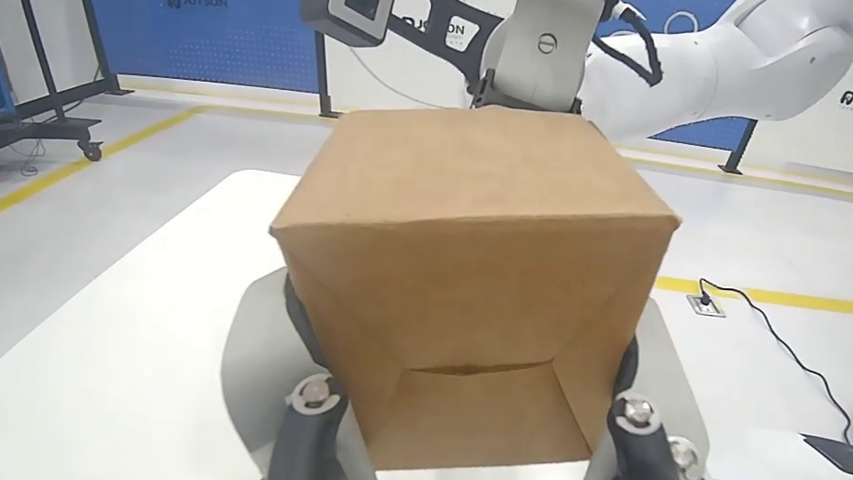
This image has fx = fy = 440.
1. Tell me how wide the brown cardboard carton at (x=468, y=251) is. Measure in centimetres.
7.8 cm
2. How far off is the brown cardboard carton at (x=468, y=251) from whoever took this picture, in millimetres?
89 mm
